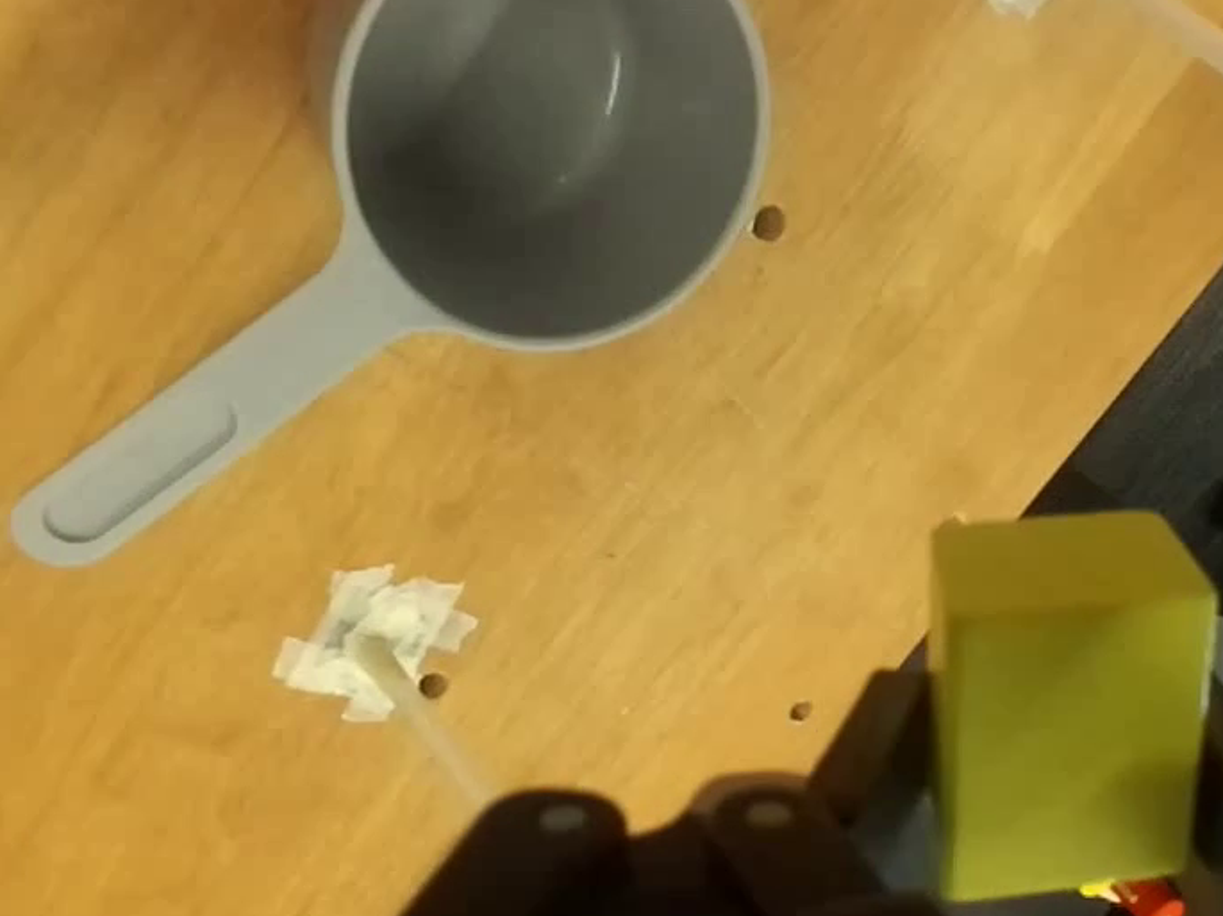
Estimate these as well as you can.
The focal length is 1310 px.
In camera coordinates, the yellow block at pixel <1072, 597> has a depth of 13.4 cm.
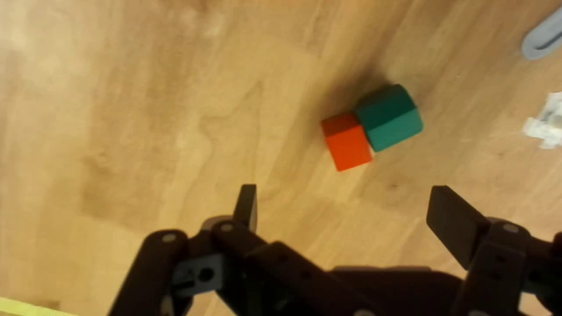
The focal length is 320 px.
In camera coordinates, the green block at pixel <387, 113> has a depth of 22.7 cm.
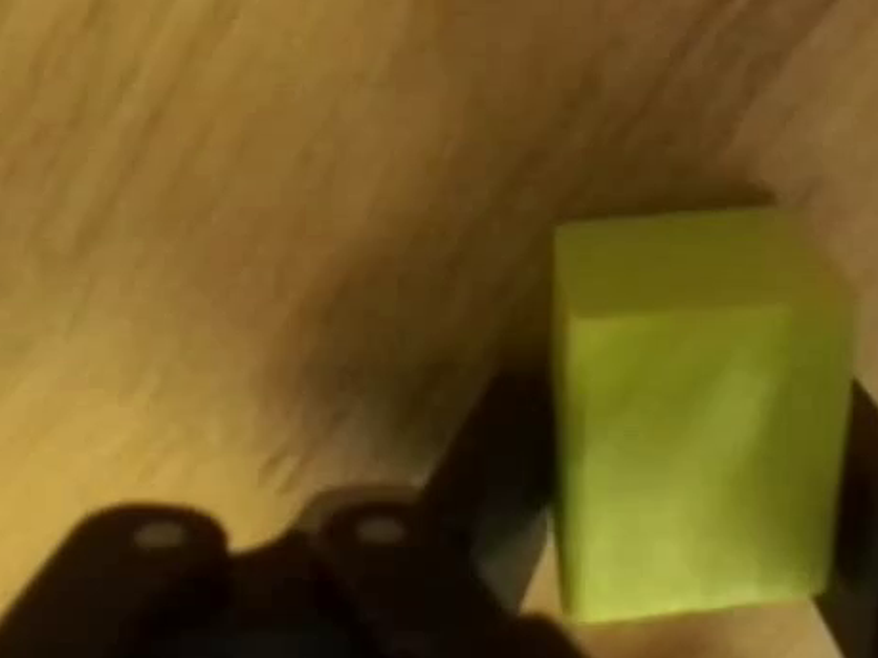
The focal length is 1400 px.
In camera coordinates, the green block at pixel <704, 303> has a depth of 13.4 cm.
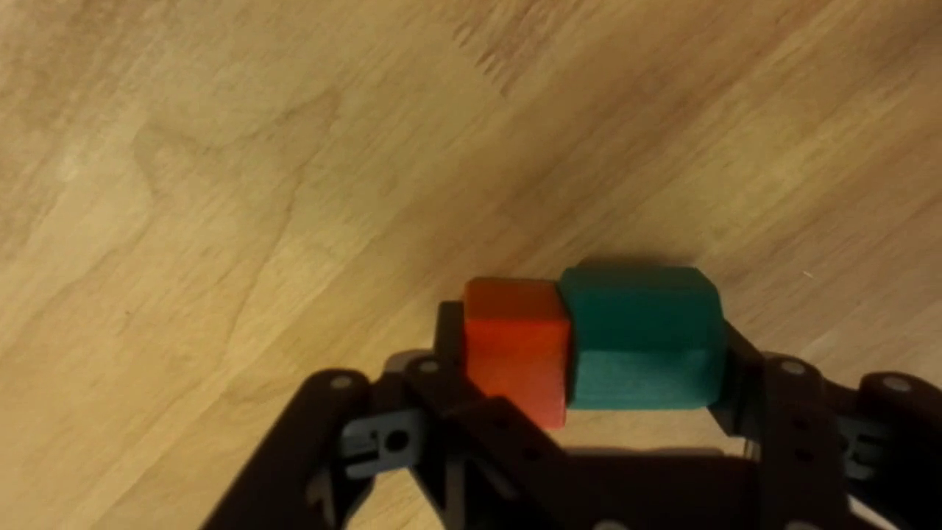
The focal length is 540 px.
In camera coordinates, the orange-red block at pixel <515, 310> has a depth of 14.5 cm.
